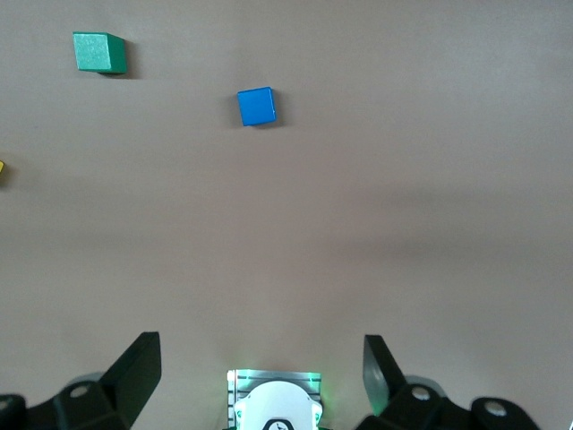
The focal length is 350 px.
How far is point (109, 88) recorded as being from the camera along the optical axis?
21.48 inches

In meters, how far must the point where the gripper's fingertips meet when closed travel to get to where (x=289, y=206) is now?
0.451

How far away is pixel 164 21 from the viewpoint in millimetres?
517

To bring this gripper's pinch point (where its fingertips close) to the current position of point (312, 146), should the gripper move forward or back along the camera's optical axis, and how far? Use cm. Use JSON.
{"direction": "forward", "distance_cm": 41.2}

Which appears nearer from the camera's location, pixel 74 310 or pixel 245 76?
pixel 245 76

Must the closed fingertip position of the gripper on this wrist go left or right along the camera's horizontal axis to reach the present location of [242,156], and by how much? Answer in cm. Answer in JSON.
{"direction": "left", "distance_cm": 6.7}

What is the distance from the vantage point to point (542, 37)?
20.64 inches

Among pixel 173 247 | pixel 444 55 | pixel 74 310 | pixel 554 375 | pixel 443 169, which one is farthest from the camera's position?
pixel 554 375

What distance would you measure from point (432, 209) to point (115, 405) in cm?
59.2

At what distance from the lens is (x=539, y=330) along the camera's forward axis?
2.268 ft

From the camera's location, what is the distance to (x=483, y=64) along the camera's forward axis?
0.536 meters

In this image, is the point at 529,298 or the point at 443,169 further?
the point at 529,298

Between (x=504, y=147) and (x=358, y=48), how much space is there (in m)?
0.295

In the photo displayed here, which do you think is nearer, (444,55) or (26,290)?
(444,55)

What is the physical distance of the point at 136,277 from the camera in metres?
0.651

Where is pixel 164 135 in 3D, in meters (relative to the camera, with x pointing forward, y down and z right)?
(0.570, -0.133, -0.205)

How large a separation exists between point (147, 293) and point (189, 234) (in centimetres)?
15.3

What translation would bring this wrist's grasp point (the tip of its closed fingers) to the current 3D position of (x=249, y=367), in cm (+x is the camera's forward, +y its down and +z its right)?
(55.5, 25.5, -7.1)

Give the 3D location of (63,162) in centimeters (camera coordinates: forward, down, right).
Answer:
(58.2, -9.1, -38.3)

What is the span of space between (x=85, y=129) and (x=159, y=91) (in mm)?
142

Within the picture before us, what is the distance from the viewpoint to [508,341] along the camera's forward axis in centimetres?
70.0

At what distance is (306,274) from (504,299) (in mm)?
391

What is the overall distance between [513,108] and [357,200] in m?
0.289

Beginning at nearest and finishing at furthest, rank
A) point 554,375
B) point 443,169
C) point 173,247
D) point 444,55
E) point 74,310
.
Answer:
1. point 444,55
2. point 443,169
3. point 173,247
4. point 74,310
5. point 554,375

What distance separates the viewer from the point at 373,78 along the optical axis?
542 millimetres

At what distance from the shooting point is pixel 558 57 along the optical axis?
53.3 cm

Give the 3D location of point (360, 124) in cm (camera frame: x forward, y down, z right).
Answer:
(56.5, -15.1, 11.7)
